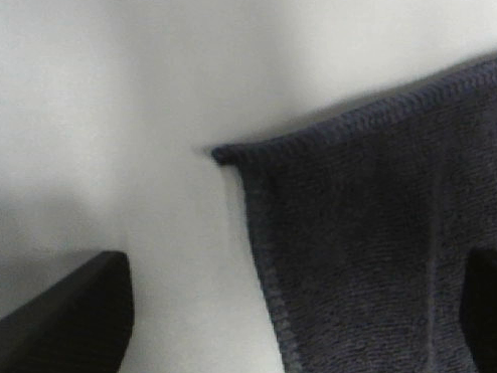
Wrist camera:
How far is the dark charcoal towel at (371, 202) from the fingertips, broken down into sideways, up-down and forward-back (centimetres)? Roughly is fine.
Answer:
Right 2 cm, up 1 cm and forward 2 cm
